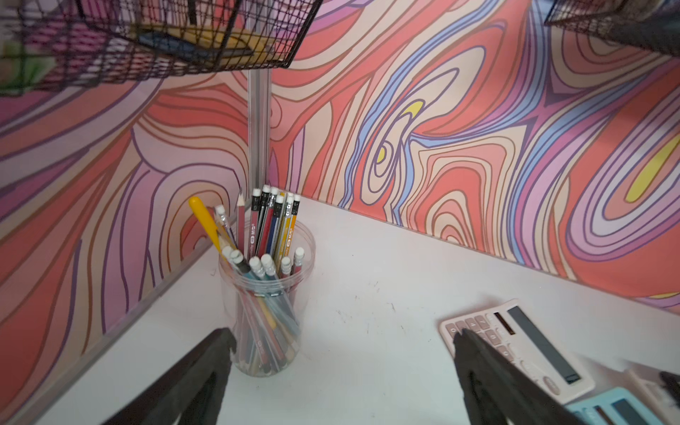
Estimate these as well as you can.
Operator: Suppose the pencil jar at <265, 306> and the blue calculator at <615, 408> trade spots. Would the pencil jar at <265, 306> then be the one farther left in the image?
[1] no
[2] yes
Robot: 1
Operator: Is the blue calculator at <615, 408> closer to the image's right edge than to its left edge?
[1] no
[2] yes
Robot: 2
